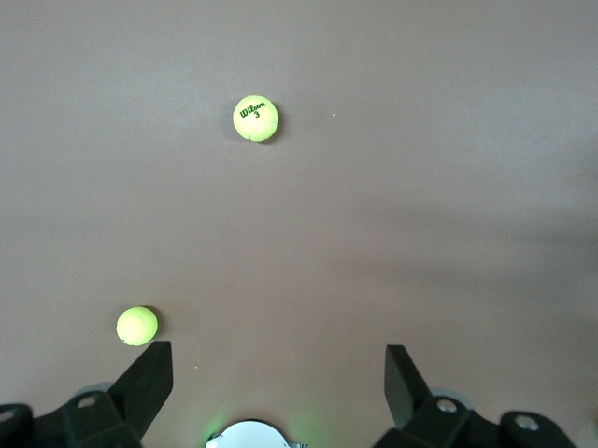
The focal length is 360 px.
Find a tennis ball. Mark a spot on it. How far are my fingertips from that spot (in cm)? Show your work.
Where the fingertips would meet: at (279, 364), depth ≈ 16.4 cm
Tennis ball: at (256, 114), depth ≈ 53.8 cm
Ahead = object depth - fingertip depth = 53.8 - 16.4 = 37.4 cm
Right of the fingertips ≈ -5.7 cm
Down from the fingertips ≈ -23.1 cm
Straight-line distance = sqrt(ahead^2 + right^2 + down^2) = sqrt(37.4^2 + (-5.7)^2 + (-23.1)^2) = 44.3 cm
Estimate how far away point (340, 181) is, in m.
0.615
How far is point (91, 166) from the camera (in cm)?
62.6
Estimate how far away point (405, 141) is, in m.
0.597
